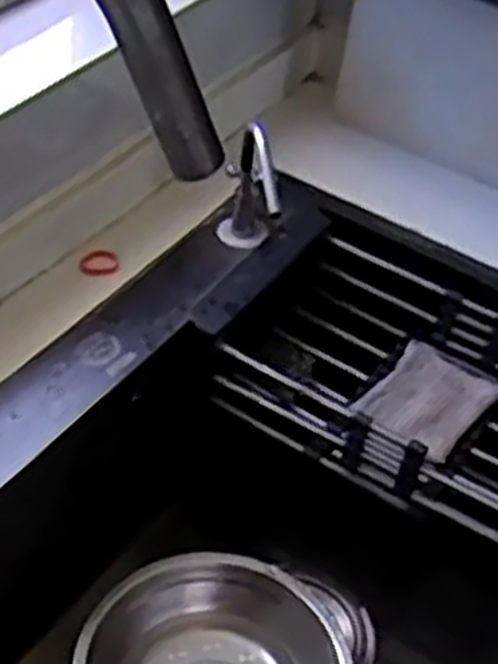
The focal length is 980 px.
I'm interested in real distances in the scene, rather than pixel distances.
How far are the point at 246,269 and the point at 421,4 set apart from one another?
11.19 inches

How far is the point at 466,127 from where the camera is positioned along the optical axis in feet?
3.199

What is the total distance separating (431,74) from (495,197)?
0.135 metres

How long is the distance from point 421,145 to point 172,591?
522mm

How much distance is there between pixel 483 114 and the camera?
3.122 ft

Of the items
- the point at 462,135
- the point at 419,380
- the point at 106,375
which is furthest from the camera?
the point at 462,135

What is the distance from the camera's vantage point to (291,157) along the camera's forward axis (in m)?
1.080

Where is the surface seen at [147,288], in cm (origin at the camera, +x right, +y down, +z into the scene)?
(-8.6, -3.5, 83.3)

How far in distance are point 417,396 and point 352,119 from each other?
13.38 inches

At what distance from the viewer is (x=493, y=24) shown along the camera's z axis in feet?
2.867

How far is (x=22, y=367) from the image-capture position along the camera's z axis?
0.741 meters

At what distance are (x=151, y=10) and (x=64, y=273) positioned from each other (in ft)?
1.562

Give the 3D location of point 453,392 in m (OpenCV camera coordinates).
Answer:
(0.179, 0.055, 0.867)

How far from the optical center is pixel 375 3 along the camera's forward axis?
0.948m

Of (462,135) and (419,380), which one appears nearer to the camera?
(419,380)

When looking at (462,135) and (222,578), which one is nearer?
(222,578)

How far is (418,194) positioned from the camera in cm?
102.9

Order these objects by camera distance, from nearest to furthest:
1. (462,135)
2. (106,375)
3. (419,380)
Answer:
(106,375), (419,380), (462,135)

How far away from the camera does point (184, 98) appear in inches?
15.60

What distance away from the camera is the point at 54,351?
2.494ft

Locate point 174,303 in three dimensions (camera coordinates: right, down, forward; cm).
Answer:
(-6.3, -2.3, 82.8)

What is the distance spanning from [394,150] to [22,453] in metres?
0.544

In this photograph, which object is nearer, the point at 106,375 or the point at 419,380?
the point at 106,375
